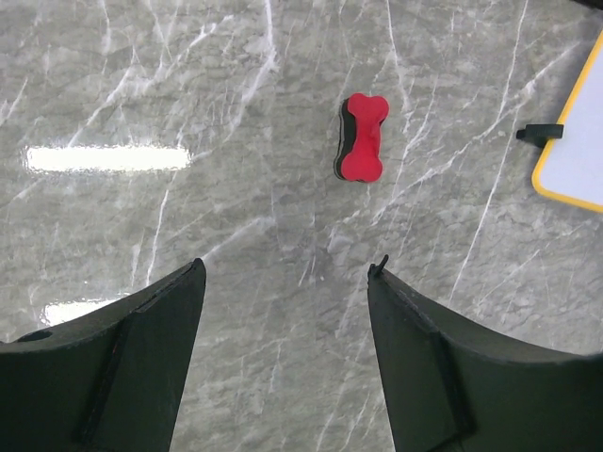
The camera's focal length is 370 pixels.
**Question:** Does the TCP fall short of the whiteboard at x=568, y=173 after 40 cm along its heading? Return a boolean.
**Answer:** False

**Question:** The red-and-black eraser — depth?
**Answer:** 30 cm.

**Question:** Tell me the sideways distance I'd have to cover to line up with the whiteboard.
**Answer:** 26 cm to the right.

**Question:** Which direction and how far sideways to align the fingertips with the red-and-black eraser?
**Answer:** 6 cm to the right.

